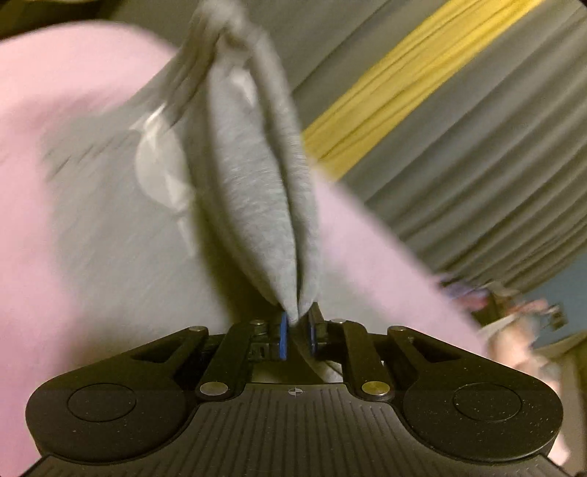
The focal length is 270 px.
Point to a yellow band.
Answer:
[396,77]

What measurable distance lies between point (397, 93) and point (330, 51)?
291 millimetres

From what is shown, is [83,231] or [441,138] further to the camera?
[441,138]

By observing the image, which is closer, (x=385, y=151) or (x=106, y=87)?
(x=106, y=87)

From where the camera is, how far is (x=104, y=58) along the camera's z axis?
0.319 metres

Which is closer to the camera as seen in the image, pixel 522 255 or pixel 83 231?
pixel 83 231

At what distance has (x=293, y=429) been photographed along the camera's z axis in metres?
0.049

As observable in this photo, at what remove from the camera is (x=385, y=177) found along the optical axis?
124.6 centimetres

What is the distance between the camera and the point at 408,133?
1090 millimetres

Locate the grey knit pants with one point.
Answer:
(253,191)

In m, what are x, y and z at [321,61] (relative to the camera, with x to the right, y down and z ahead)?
(0.089, -0.672, 0.844)

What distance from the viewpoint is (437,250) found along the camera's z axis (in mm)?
1430

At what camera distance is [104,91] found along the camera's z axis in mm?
295

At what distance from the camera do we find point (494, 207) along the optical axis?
118.2 centimetres

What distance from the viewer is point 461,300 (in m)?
1.228

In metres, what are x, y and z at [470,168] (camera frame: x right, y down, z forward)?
(0.838, -0.374, 1.107)

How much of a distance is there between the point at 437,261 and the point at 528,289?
81.8 cm

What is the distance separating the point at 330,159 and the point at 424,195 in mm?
548

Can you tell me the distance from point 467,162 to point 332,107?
0.719 meters
